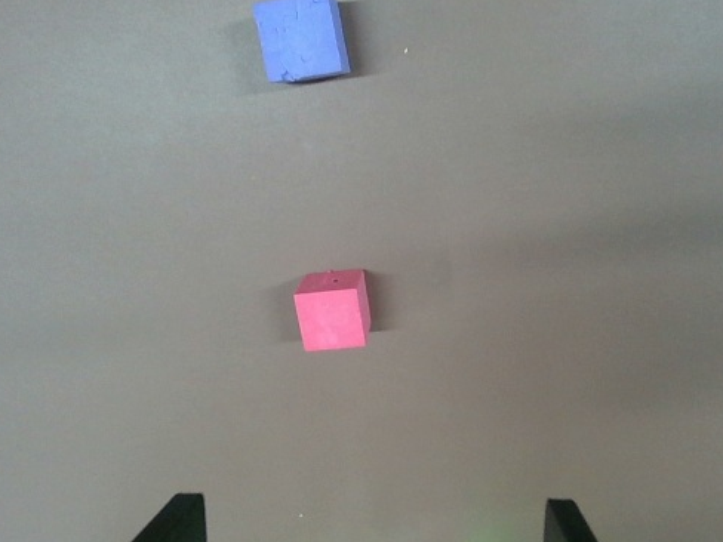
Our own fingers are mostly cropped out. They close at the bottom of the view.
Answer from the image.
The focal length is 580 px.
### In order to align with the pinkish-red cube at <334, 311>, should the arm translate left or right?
left

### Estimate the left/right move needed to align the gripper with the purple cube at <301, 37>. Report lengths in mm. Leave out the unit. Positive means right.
-78

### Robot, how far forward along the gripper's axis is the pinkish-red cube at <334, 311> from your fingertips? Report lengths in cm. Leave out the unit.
37.6

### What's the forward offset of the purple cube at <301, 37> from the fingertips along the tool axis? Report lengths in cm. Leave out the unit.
31.1

